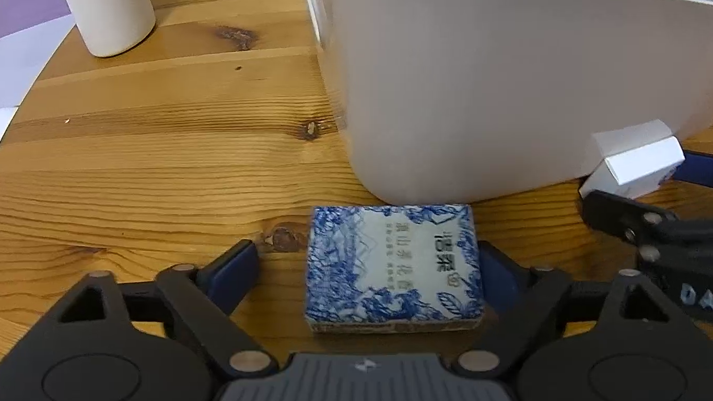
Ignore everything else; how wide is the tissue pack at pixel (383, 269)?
6.0 centimeters
